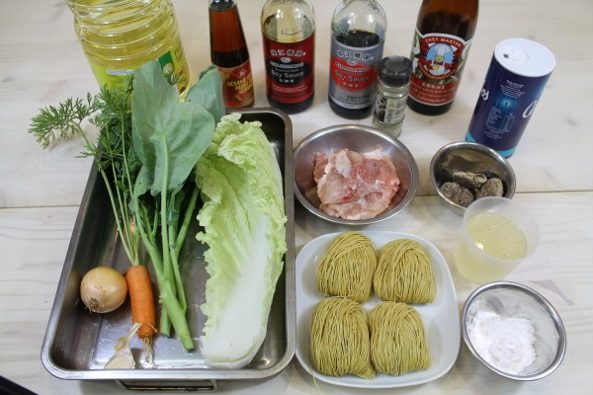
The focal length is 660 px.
The napa cabbage: how wide? Use cm. Just the number.
=> 9.8
Confirm or deny: the blue cylindrical canister is wider than 3 cm. Yes or no?
=> Yes.
Set the gripper width for the stainless steel tray: how wide is it? Use cm. Just the number.
=> 27.5
Quick check: width of the white square plate? Use cm. Just the number.
=> 18.9
width check, the metal bowl at (358,145) vs 32 cm: is it wider
Yes or no?
=> No.
